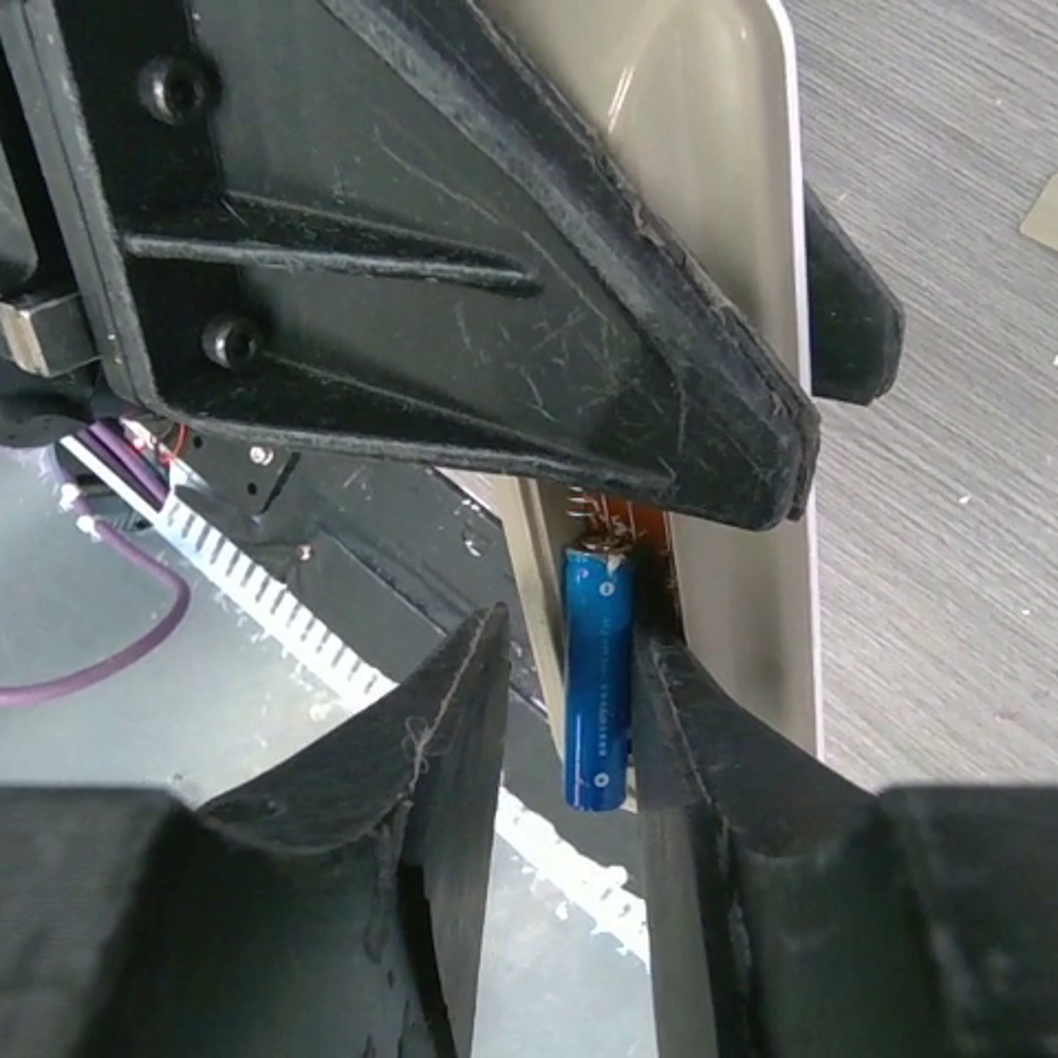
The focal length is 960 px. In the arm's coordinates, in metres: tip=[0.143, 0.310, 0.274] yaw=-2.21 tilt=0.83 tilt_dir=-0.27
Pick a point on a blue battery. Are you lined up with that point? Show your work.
Blue battery: pixel (596, 556)
Going straight down, the gripper lands at: (565, 640)
Offset right in the image ≈ 0.008 m
Offset up in the image ≈ 0.015 m
Image right, in the arm's axes = (cos(yaw), sin(yaw)) = (cos(-2.21), sin(-2.21)) = (-0.597, -0.803)
Image up, in the arm's axes = (-sin(yaw), cos(yaw)) = (0.803, -0.597)
Move = offset right × image right + offset up × image up = 0.008 × (-0.597, -0.803) + 0.015 × (0.803, -0.597) = (0.007, -0.015) m
Goal = tip + move = (0.143, 0.310) + (0.007, -0.015) = (0.150, 0.295) m
Length of the move = √(0.007² + (-0.015)²) = 0.017 m
Lined up (within 0.02 m)? 0.017 < 0.02, so yes
